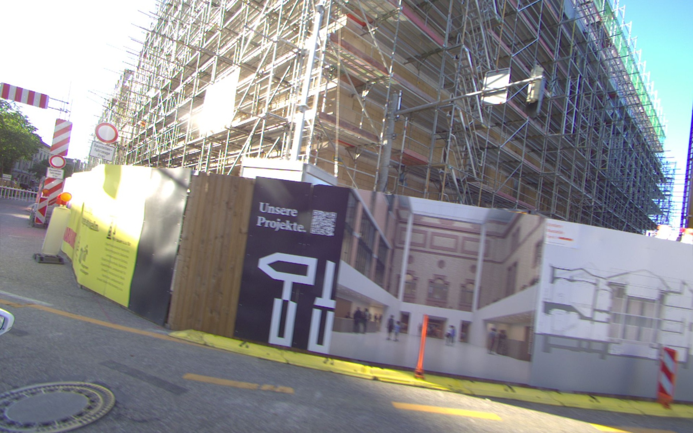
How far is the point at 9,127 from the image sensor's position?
134 ft

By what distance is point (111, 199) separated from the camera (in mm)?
5586

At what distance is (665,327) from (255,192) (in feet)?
18.0

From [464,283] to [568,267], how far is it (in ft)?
4.31

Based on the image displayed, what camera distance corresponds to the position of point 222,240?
4501mm

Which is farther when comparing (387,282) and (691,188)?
(691,188)

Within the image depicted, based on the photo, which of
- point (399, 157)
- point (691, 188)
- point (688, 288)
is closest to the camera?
point (688, 288)

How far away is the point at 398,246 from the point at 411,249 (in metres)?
0.17

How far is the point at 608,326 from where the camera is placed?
441 centimetres

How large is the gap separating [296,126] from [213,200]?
1569 mm

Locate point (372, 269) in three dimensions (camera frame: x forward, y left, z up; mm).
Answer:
(4302, -299, -505)

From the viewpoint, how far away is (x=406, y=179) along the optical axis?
46.8 ft

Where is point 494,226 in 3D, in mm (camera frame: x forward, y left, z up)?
(4357, -1789, 4)

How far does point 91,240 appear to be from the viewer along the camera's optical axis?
5788 millimetres

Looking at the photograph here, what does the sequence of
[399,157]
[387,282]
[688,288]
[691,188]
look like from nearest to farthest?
[387,282], [688,288], [399,157], [691,188]

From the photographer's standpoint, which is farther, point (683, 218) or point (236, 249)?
point (683, 218)

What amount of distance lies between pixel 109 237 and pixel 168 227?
158cm

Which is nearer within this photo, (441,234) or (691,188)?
(441,234)

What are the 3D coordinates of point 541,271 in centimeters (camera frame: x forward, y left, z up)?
(435, -236, -53)

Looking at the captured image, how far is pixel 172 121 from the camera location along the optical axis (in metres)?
20.4

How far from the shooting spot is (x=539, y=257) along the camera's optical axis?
171 inches

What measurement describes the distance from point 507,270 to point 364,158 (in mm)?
9134

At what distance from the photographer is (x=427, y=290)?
4.25 meters
